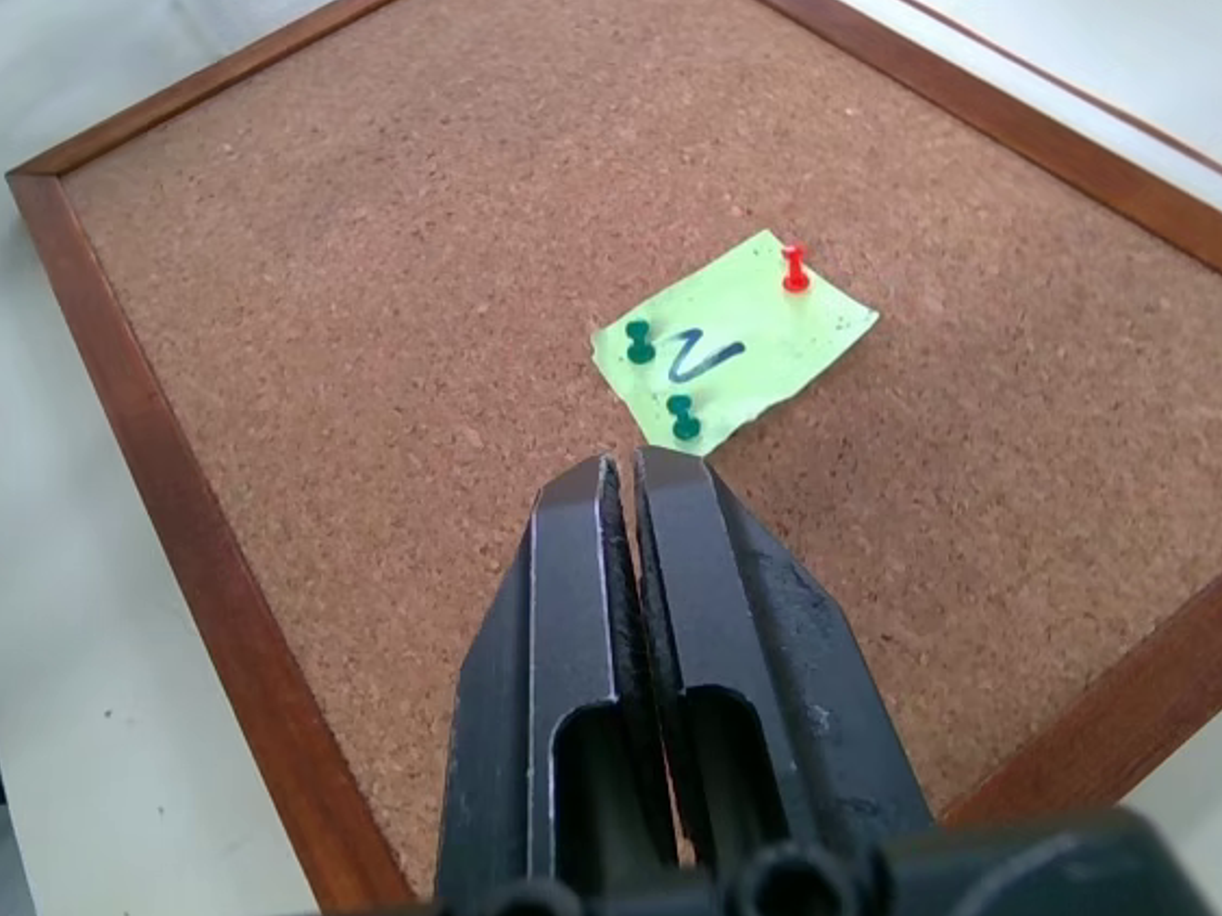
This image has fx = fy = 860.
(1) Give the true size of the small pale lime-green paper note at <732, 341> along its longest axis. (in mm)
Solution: 70 millimeters
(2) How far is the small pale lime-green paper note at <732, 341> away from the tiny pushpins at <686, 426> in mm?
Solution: 31 millimeters
